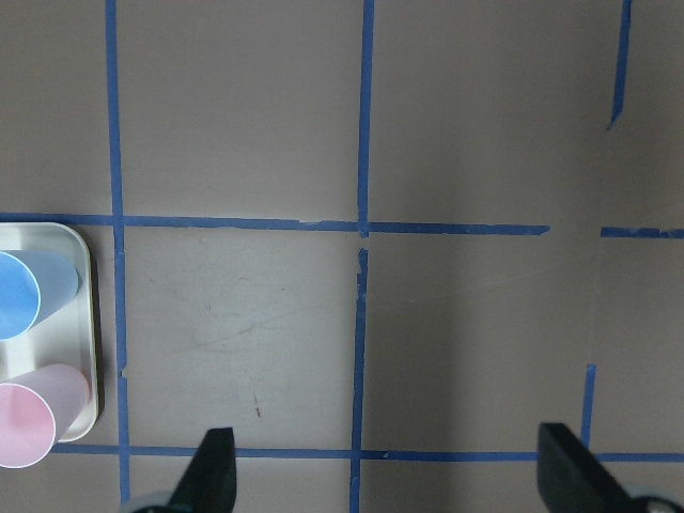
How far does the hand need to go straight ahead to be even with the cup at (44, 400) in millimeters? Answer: 247 millimeters.
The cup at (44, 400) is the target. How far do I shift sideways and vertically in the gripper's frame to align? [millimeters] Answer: 269 millimeters left and 91 millimeters down.
